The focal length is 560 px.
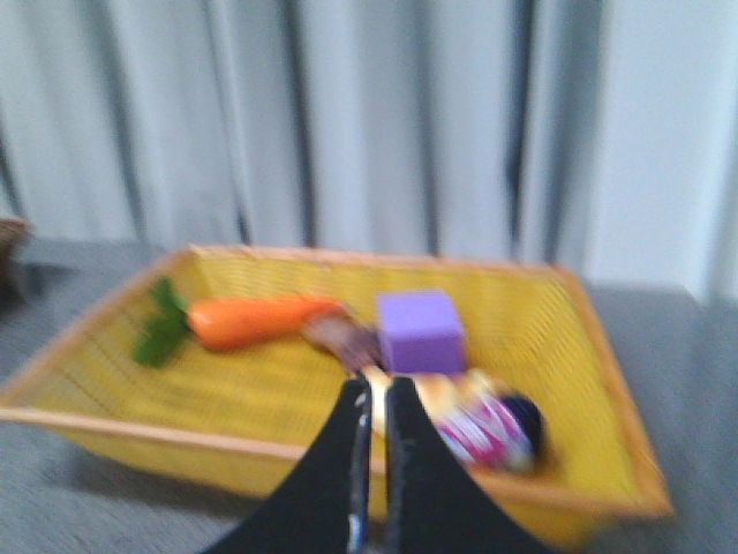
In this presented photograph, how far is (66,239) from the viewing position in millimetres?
800

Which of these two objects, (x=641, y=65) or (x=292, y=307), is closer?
(x=292, y=307)

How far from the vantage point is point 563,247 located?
0.689 m

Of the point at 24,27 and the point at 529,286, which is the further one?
the point at 24,27

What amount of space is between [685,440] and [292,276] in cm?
36.6

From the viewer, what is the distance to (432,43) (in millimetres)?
627

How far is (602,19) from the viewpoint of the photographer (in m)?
0.580

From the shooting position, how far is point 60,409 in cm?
38.6

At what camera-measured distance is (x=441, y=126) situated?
0.663 meters

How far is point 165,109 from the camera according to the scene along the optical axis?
0.668 metres

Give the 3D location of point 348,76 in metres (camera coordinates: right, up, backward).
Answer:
(-0.028, 0.210, -0.634)

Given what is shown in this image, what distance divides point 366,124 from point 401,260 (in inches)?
7.26

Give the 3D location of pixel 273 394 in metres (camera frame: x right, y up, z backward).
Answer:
(-0.080, -0.104, -0.457)

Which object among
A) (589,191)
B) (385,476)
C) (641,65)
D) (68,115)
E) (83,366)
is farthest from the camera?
(68,115)

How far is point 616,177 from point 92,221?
67.6cm

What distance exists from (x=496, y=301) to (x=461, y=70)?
10.56 inches

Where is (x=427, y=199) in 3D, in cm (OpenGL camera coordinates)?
(6.6, 8.1, -69.4)

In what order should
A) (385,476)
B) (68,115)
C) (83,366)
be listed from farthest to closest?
(68,115)
(83,366)
(385,476)

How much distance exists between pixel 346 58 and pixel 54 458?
471 mm

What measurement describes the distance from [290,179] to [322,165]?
0.145 feet

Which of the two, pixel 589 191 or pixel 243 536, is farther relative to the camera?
pixel 589 191

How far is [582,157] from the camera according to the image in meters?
0.645

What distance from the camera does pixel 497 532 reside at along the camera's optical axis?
65 mm
